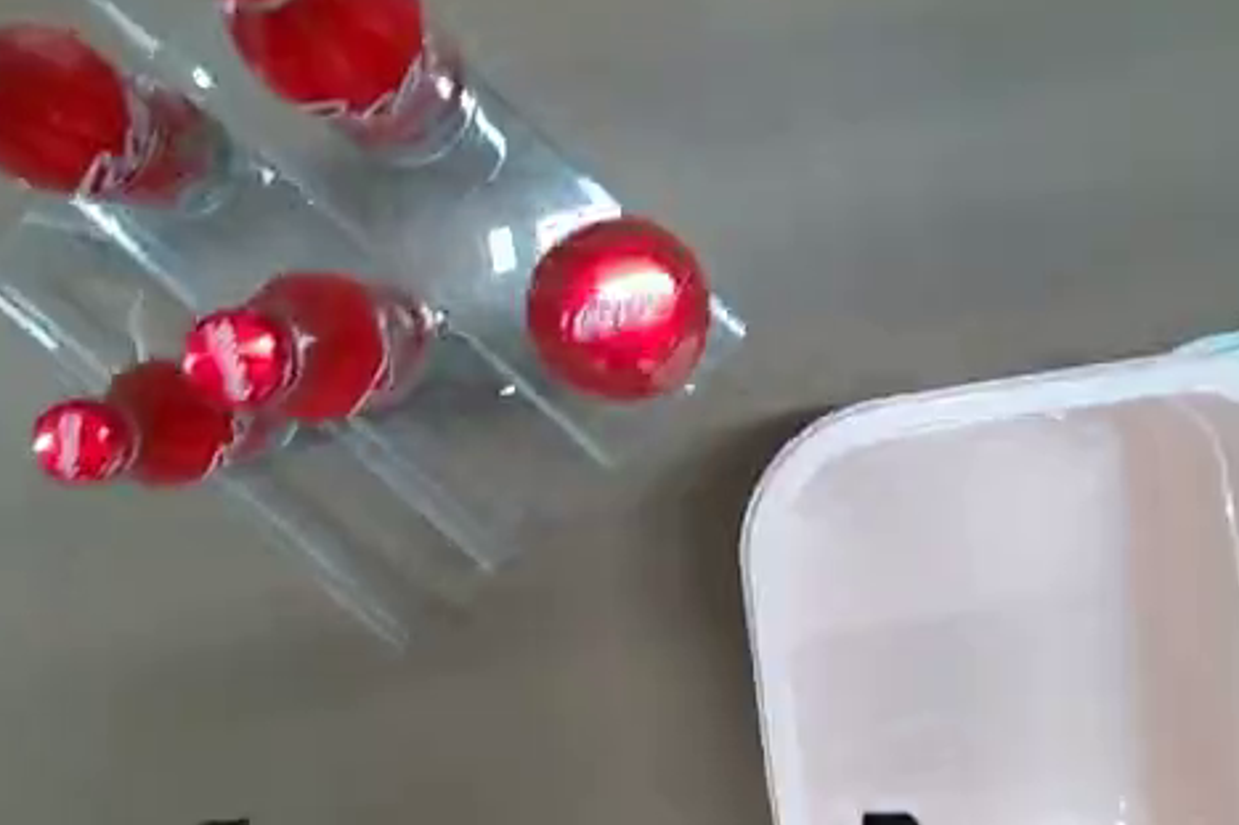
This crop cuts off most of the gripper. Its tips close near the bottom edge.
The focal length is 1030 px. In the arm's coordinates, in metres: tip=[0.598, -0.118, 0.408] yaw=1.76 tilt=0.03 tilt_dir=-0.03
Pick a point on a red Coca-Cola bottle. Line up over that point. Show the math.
Red Coca-Cola bottle: at (33, 99)
Spot straight below the gripper: (616, 456)
Error right in the image ≈ -0.169 m
Error up in the image ≈ 0.142 m
Image right, in the arm's axes = (cos(yaw), sin(yaw)) = (cos(1.76), sin(1.76)) = (-0.188, 0.982)
Image up, in the arm's axes = (-sin(yaw), cos(yaw)) = (-0.982, -0.188)
Move = error right · image right + error up · image up = -0.169 · (-0.188, 0.982) + 0.142 · (-0.982, -0.188) = (-0.108, -0.193) m
New position = tip + move = (0.598, -0.118) + (-0.108, -0.193) = (0.490, -0.311) m
Length of the move = √((-0.108)² + (-0.193)²) = 0.221 m
Lined up already (within 0.02 m)? 0.221 ≥ 0.02, so no
